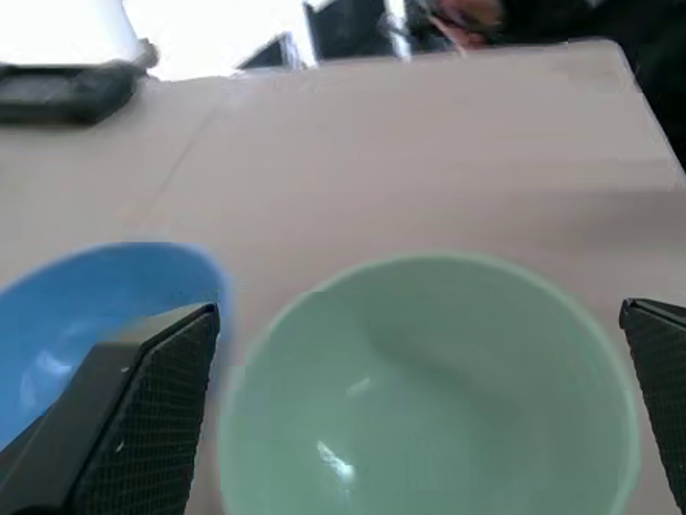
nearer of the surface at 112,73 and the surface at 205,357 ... the surface at 205,357
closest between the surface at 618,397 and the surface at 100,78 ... the surface at 618,397
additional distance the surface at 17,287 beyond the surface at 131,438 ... 269 millimetres
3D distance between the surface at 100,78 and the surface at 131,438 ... 652 millimetres
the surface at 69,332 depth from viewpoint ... 344 millimetres
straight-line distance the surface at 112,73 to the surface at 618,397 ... 616 millimetres
